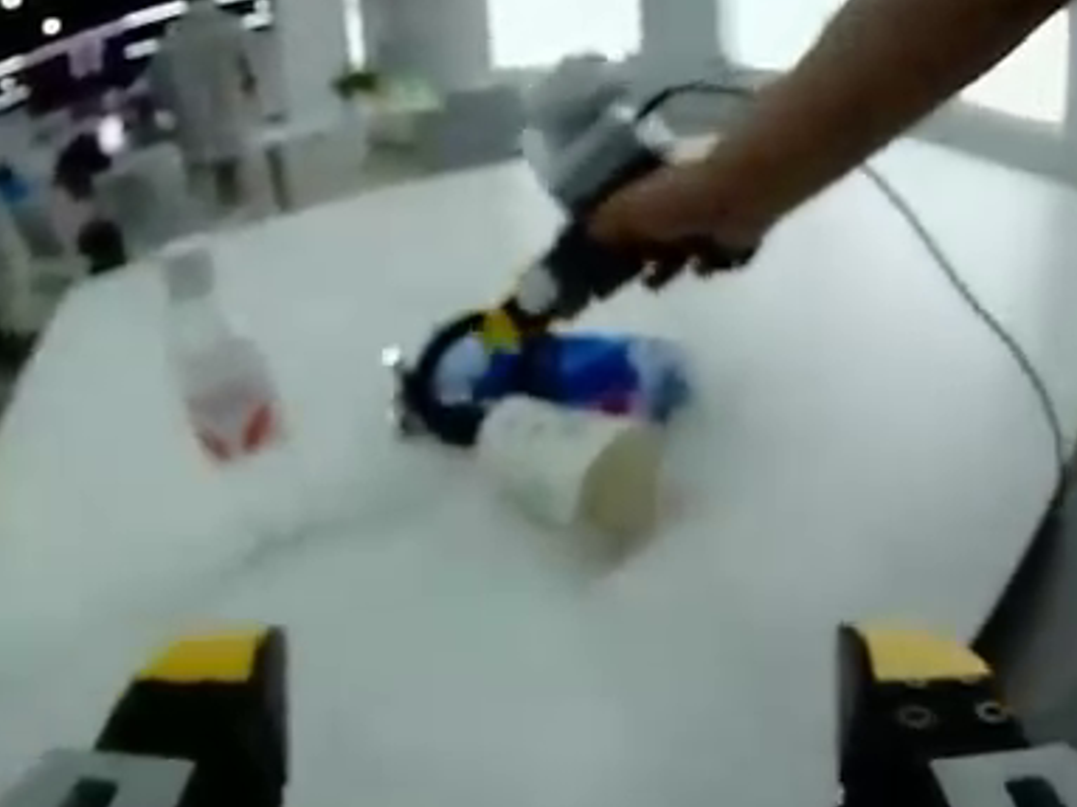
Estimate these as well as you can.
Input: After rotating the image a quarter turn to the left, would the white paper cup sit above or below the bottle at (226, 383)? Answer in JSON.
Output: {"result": "above"}
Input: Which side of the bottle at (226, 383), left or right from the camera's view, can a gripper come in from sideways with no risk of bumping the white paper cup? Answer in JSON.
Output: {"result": "left"}
